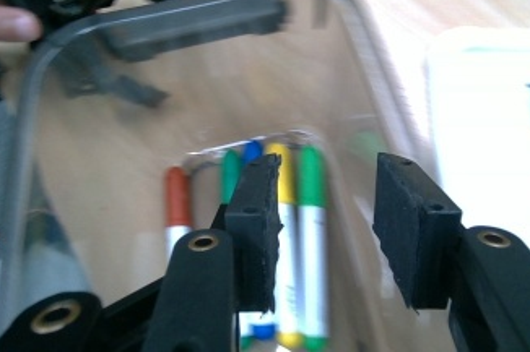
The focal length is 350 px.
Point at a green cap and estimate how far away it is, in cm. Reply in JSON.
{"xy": [312, 179], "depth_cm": 24.6}
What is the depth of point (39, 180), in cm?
15.2
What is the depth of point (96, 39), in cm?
17.7
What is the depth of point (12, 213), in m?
0.138
